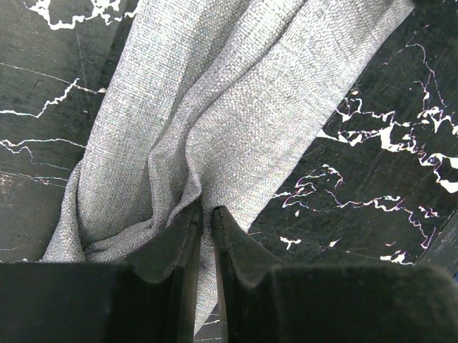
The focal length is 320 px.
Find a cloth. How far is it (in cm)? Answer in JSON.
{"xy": [245, 58], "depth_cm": 12.5}
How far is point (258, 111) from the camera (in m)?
0.133
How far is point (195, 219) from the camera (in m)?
0.126
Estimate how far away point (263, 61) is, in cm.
12.6
